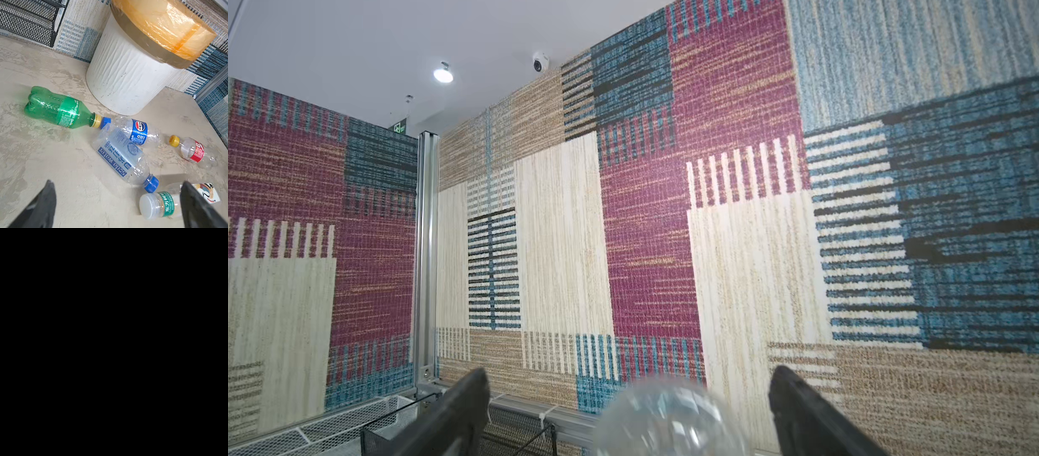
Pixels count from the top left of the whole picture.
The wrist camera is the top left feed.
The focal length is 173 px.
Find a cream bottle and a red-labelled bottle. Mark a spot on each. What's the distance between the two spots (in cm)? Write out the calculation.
Cream bottle: pixel (161, 204), depth ≈ 33.0 cm
Red-labelled bottle: pixel (193, 151), depth ≈ 50.0 cm
Difference in the image plane ≈ 14.1 cm
Depth difference = 50.0 - 33.0 = 17.0 cm
Total distance = √(difference in the image plane² + depth difference²) = √(14.1² + 17.0²) = 22.1 cm
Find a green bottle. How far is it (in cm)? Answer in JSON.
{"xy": [56, 108], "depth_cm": 34.7}
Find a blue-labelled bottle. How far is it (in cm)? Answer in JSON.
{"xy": [137, 129], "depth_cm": 42.6}
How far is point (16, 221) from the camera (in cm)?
6.8
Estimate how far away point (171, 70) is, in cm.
41.7
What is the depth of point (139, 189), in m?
0.384
